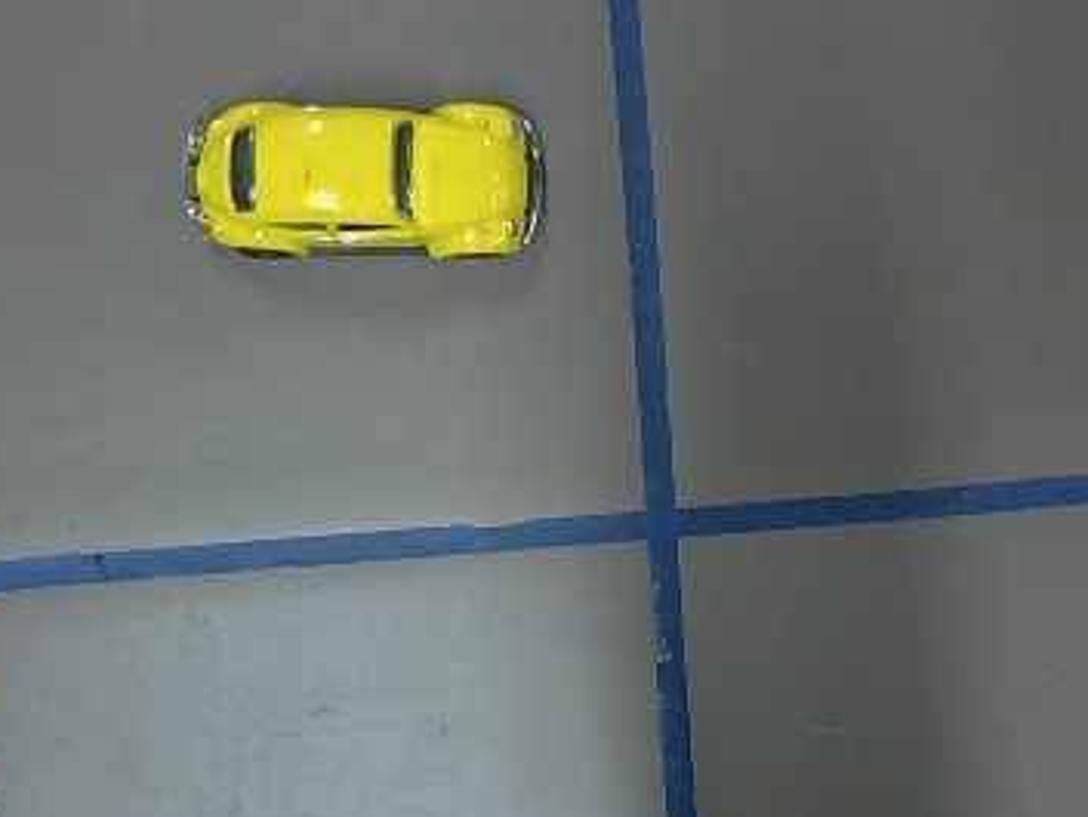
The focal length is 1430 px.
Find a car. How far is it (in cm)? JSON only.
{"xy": [365, 183], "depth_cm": 44.6}
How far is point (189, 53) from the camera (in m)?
0.469
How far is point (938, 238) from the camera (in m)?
0.471
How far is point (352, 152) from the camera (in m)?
0.446
